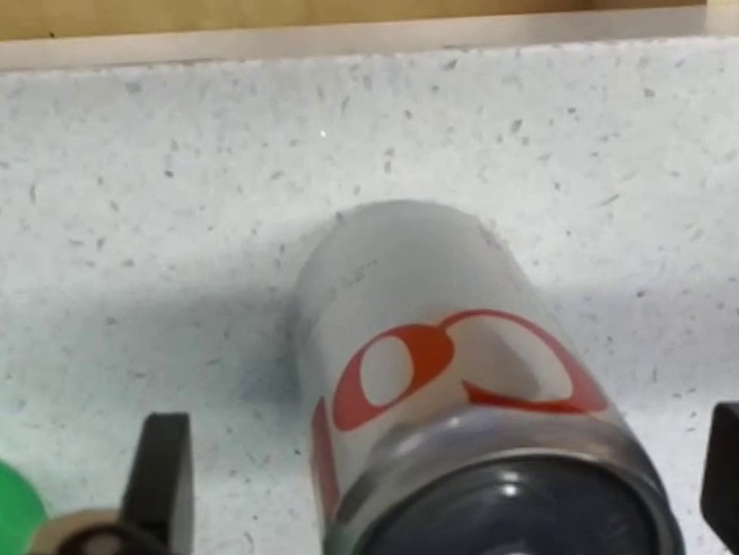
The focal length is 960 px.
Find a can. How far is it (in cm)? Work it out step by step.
Position in the image: (499, 526)
Endpoints: (312, 450), (615, 410)
Size in pixels = √((615 − 312)² + (450 − 410)²) = 306 px
Actual size ≈ 5.2 cm
Depth = focal length × actual size / size in pixels = 960 × 5.2 / 306 = 16.3 cm
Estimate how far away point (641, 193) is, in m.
0.234
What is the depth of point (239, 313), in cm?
24.4
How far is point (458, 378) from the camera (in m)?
0.161
